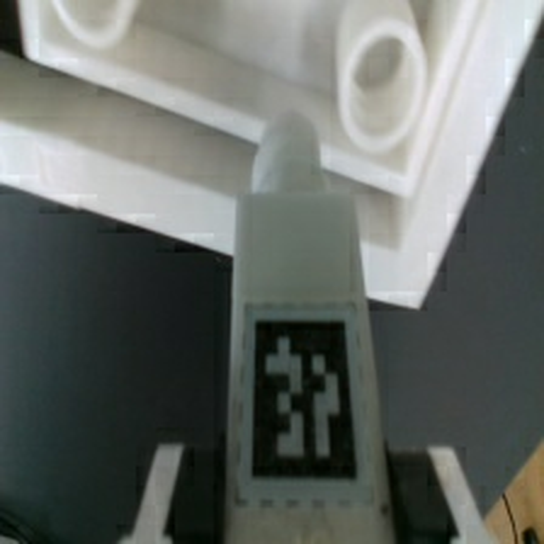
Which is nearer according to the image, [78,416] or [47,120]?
[47,120]

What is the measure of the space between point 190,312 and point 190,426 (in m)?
0.073

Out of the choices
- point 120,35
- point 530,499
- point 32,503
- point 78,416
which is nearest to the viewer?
point 120,35

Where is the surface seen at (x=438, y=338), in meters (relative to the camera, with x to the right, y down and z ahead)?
(0.105, 0.026, 0.248)

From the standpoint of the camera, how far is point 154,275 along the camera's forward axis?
238 millimetres

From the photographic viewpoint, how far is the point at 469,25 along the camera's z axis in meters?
0.144

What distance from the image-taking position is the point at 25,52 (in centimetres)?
18.4

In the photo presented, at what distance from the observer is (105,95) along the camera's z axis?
0.617 feet

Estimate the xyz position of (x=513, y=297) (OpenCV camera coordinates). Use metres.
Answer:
(0.143, 0.010, 0.232)

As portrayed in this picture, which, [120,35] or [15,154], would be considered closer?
[120,35]

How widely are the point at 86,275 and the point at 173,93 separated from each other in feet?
0.390

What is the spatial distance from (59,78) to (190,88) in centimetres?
7.5

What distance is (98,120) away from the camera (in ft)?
0.595

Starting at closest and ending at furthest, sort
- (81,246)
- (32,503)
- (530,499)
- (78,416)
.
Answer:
(81,246)
(78,416)
(32,503)
(530,499)

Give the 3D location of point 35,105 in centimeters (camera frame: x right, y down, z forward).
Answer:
(-11.1, -4.2, 17.7)

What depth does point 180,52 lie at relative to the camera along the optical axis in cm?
17.0

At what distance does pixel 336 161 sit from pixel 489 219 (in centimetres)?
9.8

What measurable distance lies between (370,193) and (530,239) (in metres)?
0.095

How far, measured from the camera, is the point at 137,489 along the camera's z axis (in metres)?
0.338

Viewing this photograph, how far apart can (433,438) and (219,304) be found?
17.2 cm

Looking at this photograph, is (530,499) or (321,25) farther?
(530,499)

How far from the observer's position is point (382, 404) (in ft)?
0.911

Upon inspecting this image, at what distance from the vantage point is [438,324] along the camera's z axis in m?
0.244
